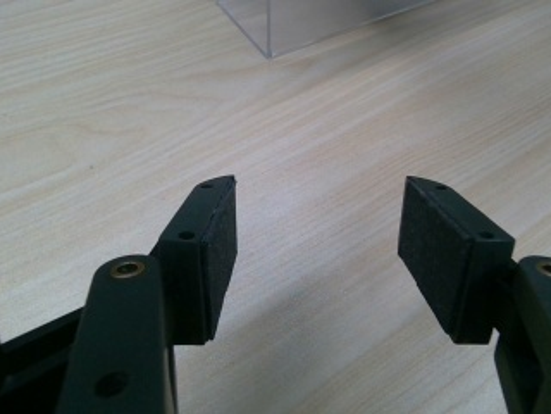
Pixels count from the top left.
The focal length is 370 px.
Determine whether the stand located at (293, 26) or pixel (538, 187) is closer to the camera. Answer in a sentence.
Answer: Of the stand located at (293, 26) and pixel (538, 187), nearest the camera position is pixel (538, 187).
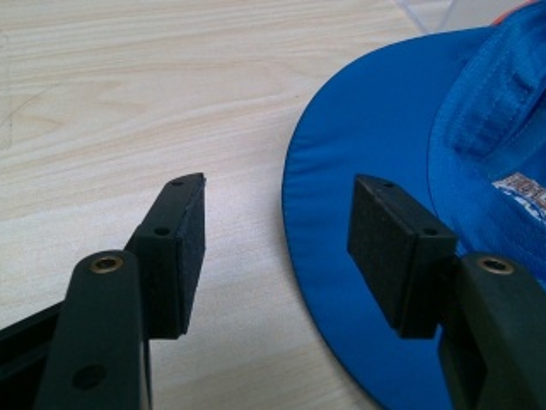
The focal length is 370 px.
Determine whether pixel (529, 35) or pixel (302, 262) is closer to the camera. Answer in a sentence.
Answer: Of pixel (529, 35) and pixel (302, 262), nearest the camera position is pixel (302, 262).
